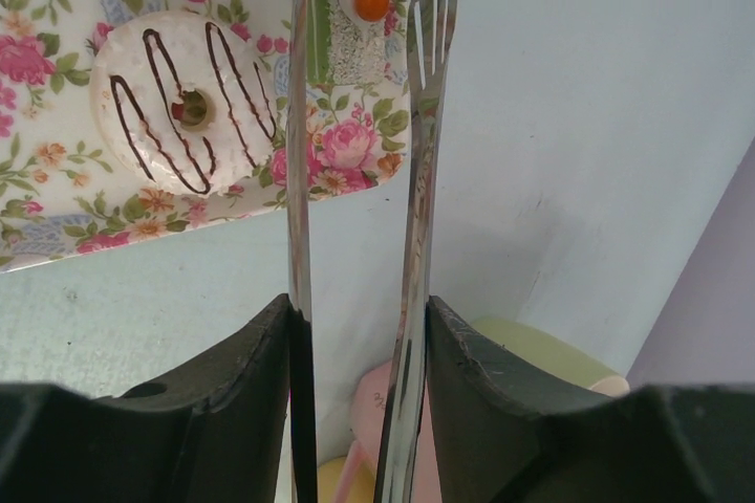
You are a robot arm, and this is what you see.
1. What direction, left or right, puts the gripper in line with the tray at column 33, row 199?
My answer: left.
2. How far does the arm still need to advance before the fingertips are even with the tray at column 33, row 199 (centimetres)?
It's 4.8 cm.
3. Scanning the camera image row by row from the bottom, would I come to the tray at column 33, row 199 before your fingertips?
No.
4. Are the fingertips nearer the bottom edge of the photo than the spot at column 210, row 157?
Yes.
